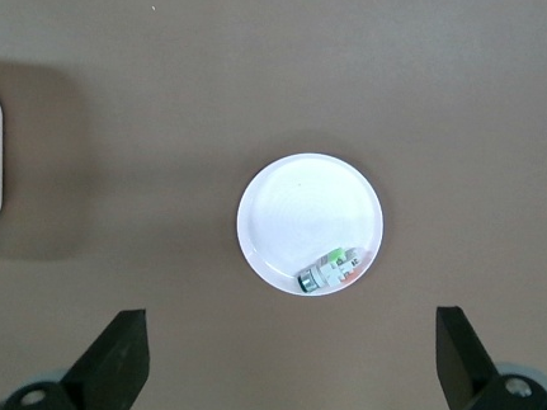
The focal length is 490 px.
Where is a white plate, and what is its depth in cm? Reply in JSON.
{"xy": [289, 207], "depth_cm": 63.4}
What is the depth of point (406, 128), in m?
0.625
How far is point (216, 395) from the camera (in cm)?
66.5
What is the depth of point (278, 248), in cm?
63.8
